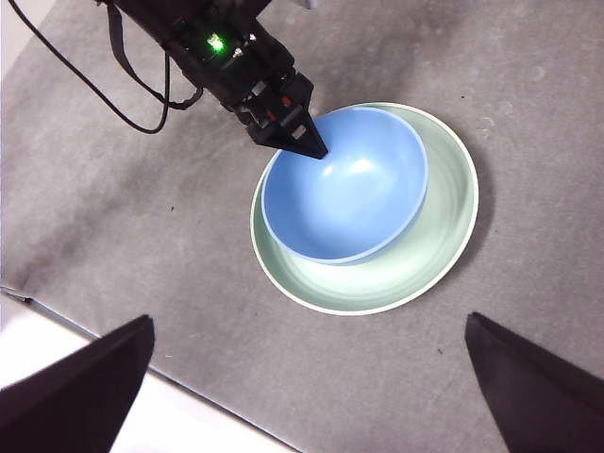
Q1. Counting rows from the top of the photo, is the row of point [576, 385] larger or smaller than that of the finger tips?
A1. larger

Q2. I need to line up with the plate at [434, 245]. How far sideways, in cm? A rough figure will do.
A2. right 10 cm

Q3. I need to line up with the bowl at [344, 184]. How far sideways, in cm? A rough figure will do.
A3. right 3 cm

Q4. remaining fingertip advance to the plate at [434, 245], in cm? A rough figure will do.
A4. 21 cm

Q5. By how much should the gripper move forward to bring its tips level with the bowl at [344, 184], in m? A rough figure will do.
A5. 0.28 m

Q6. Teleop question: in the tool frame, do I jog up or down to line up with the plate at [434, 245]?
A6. down

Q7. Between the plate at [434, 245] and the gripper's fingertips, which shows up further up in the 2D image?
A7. the plate at [434, 245]

